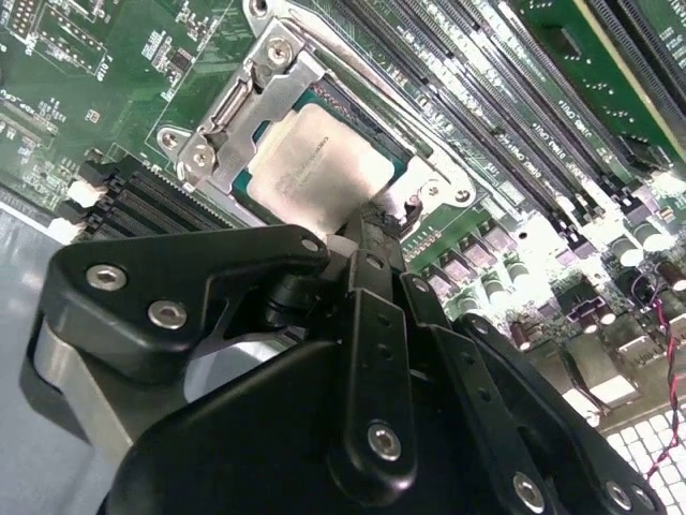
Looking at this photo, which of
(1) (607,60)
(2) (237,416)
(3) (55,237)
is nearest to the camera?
(2) (237,416)

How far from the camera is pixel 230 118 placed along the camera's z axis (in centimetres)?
14.2

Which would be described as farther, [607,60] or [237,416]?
[607,60]

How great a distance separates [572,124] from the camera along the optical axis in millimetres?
140

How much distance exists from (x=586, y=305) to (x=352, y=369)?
5.64 inches

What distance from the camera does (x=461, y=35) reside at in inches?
5.04

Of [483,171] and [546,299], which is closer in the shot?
[483,171]

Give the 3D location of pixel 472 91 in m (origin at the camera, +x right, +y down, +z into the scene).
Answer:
(0.042, -0.053, 0.137)

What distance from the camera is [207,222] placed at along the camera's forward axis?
0.170 m

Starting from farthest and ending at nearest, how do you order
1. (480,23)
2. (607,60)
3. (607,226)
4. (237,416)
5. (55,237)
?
(55,237), (607,226), (480,23), (607,60), (237,416)

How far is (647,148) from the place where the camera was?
126 millimetres

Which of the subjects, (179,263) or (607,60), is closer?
(179,263)

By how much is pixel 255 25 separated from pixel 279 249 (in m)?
0.076

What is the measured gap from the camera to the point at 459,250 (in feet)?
0.572

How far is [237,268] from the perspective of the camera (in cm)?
9.0

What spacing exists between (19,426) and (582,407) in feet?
0.693

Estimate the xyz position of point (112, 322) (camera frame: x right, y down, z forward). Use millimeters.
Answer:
(-35, 10, 65)

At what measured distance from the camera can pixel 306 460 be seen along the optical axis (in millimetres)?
62

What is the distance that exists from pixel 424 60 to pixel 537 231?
0.267ft

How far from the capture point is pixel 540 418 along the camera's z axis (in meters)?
0.092

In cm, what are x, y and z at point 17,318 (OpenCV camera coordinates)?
(-11.1, 2.2, 14.5)

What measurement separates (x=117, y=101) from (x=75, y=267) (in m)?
0.101

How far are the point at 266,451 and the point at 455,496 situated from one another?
3.1 cm
